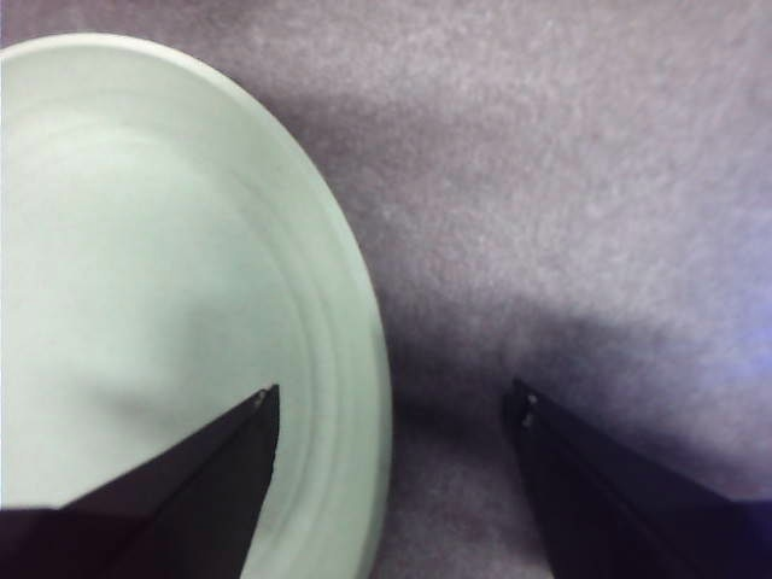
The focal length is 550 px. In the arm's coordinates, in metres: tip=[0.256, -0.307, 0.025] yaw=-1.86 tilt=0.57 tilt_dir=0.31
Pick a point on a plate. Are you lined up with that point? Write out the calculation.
Plate: at (145, 267)
Going straight down, the gripper lands at: (411, 396)
Offset right in the picture: about -0.081 m
Offset up in the picture: about 0.038 m
Picture right, in the arm's axes = (cos(yaw), sin(yaw)) = (cos(-1.86), sin(-1.86)) = (-0.285, -0.958)
Picture up, in the arm's axes = (-sin(yaw), cos(yaw)) = (0.958, -0.285)
Move = offset right * picture right + offset up * picture up = -0.081 * (-0.285, -0.958) + 0.038 * (0.958, -0.285) = (0.059, 0.067) m
Goal = tip + move = (0.256, -0.307) + (0.059, 0.067) = (0.315, -0.240) m
Length of the move = sqrt(0.059^2 + 0.067^2) = 0.089 m
Lined up (within 0.02 m)? 0.089 >= 0.02, so no
